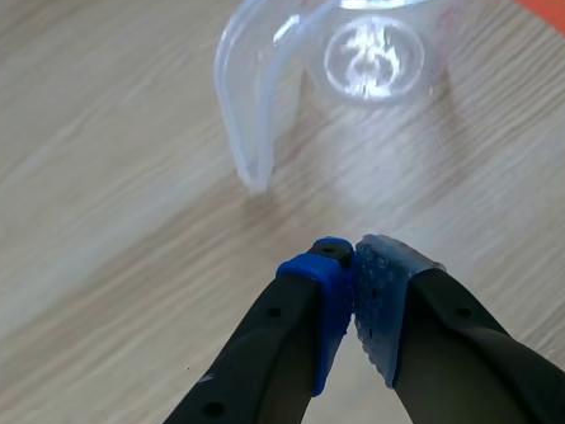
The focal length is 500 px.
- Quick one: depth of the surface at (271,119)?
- 263 mm
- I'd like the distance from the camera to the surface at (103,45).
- 305 mm
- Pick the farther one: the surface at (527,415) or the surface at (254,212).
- the surface at (254,212)
